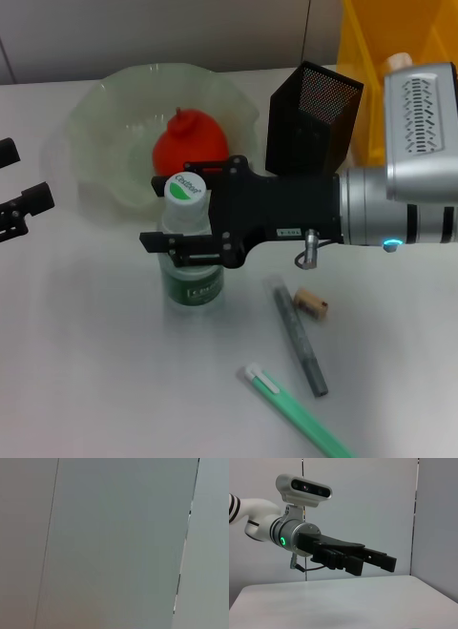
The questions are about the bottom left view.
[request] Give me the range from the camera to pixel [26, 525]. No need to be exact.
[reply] About 58 centimetres.
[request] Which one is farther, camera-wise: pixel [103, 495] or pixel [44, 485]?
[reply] Pixel [103, 495].
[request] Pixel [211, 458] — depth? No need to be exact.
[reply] About 92 centimetres.
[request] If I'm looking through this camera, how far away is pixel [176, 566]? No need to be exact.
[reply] About 93 centimetres.
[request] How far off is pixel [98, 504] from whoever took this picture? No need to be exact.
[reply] About 69 centimetres.
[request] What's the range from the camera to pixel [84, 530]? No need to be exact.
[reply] About 67 centimetres.
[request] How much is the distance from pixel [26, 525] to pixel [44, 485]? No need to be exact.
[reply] About 6 centimetres.
